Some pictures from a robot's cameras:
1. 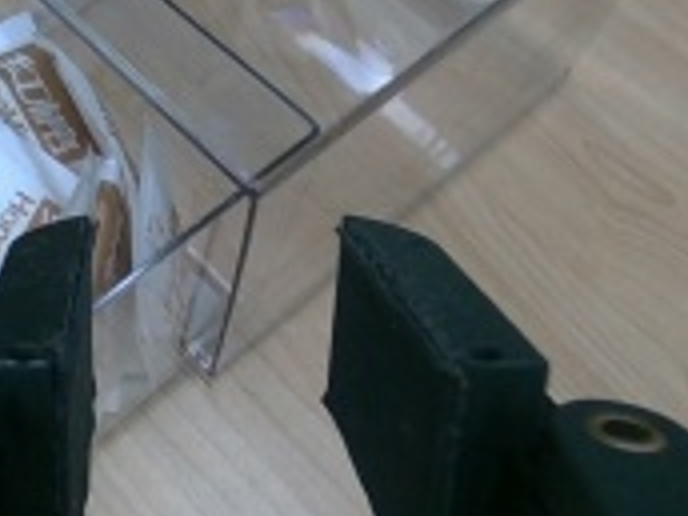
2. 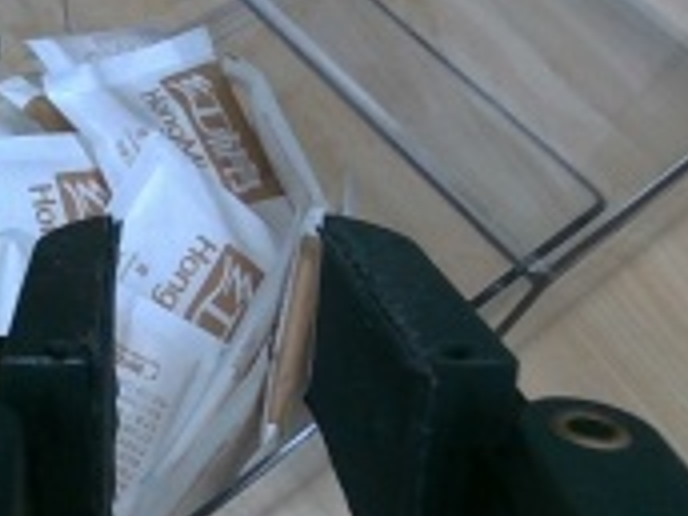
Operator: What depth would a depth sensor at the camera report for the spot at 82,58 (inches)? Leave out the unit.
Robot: 9.0
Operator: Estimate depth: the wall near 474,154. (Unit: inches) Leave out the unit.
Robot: 6.5
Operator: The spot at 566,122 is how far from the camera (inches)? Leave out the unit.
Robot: 12.3
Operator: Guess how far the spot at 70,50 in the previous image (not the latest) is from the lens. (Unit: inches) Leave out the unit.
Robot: 7.8
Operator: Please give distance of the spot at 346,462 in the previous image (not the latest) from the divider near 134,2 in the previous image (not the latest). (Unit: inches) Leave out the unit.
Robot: 5.8
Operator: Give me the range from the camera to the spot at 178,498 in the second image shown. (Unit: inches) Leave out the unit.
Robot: 6.6
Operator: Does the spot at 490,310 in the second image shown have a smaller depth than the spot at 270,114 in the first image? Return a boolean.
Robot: True
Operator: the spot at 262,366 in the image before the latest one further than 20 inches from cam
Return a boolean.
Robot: False
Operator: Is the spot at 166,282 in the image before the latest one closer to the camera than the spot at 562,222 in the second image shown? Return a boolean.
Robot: False
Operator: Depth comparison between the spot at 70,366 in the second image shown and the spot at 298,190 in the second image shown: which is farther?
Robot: spot at 298,190 in the second image shown
